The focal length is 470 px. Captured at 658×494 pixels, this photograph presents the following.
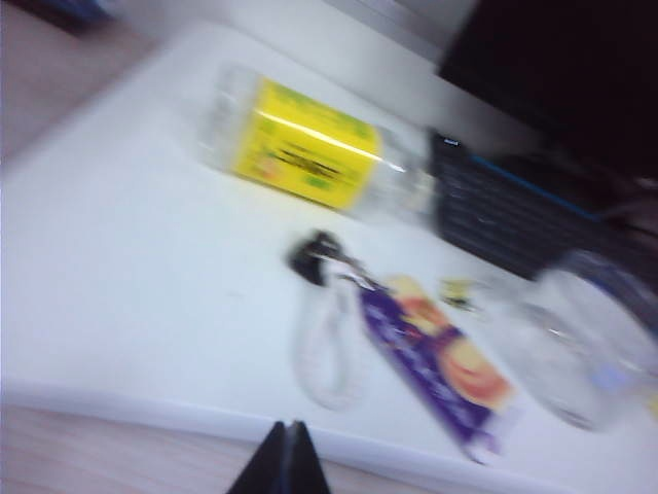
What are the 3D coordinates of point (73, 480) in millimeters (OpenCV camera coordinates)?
(-101, 88, 178)

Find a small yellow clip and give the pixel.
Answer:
(460,294)

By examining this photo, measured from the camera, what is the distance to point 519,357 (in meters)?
0.314

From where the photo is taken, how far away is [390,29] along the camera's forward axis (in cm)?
52.3

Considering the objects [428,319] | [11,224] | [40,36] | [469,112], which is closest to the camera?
[11,224]

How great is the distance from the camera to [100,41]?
479 millimetres

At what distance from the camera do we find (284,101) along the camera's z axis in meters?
0.288

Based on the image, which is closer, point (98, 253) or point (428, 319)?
point (98, 253)

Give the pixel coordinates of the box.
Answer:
(576, 349)

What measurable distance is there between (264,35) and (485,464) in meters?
0.487

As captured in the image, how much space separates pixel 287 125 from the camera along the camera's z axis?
28.2 cm

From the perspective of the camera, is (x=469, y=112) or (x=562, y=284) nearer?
(x=562, y=284)

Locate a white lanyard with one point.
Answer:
(327,349)

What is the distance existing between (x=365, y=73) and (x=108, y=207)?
15.65 inches

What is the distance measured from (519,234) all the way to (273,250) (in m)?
0.246

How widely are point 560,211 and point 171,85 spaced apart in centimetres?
39.5

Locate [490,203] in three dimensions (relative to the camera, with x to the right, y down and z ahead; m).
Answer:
(0.140, -0.041, 0.429)

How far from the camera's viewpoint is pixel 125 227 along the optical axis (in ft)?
0.749

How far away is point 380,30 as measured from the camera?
0.524m

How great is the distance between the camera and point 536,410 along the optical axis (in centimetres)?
28.3
